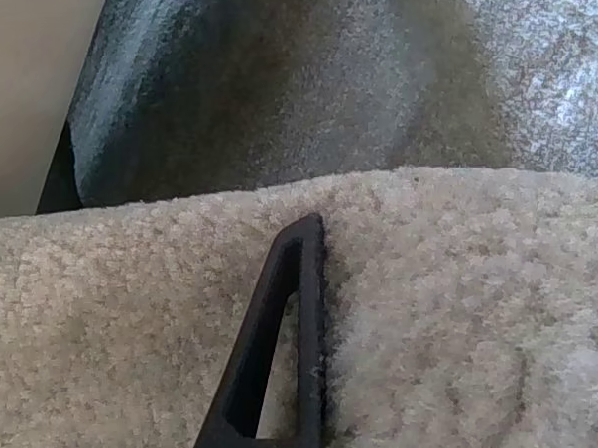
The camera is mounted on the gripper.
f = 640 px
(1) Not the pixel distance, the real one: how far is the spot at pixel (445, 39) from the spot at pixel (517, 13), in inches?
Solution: 1.7 inches
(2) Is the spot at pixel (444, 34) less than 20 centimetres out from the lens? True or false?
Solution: False
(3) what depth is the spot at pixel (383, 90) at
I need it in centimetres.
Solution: 36.9 centimetres
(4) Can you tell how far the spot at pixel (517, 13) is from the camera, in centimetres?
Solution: 30.1 centimetres
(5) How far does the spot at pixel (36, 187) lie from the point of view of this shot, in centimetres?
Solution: 30.4 centimetres
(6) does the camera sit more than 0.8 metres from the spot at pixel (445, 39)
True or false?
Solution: False
